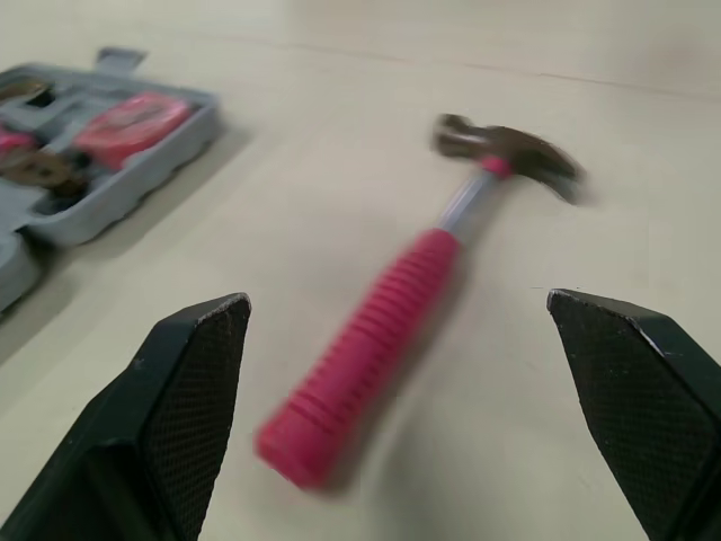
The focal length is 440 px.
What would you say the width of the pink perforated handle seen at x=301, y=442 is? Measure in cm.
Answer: 2.0 centimeters.
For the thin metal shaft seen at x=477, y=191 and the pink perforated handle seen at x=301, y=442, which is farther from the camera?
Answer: The thin metal shaft.
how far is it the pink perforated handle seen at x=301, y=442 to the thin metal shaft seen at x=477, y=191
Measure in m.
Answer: 0.119 meters.
